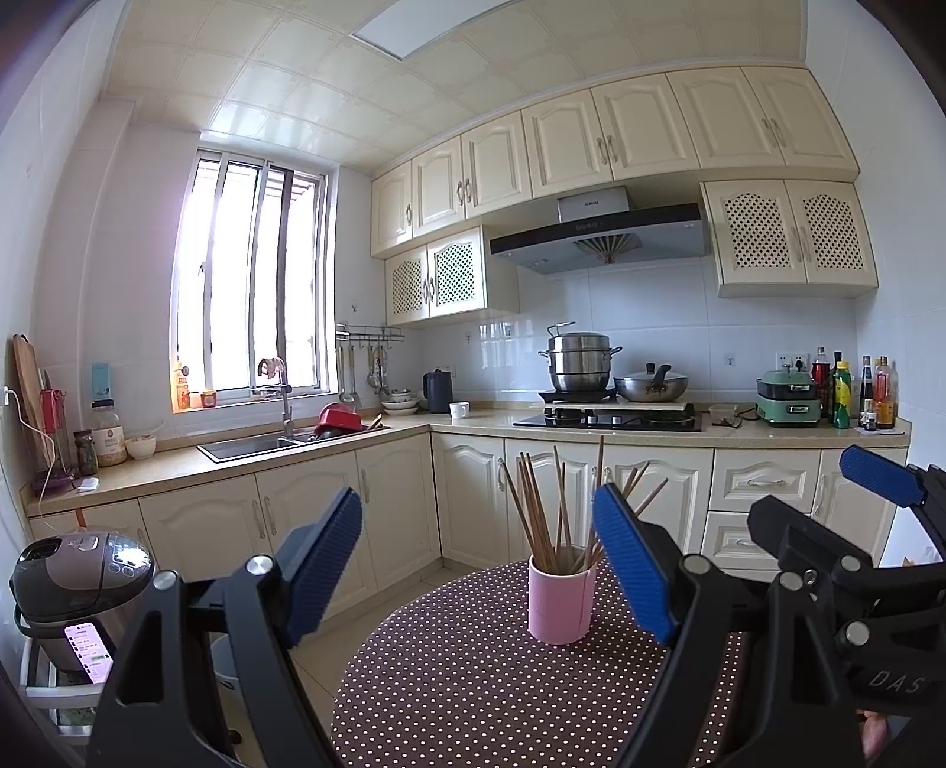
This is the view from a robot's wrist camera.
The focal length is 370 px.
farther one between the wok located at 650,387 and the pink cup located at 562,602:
wok
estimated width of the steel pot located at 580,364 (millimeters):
270
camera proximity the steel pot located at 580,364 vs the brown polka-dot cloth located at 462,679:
brown polka-dot cloth
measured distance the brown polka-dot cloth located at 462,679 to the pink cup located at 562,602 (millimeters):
147
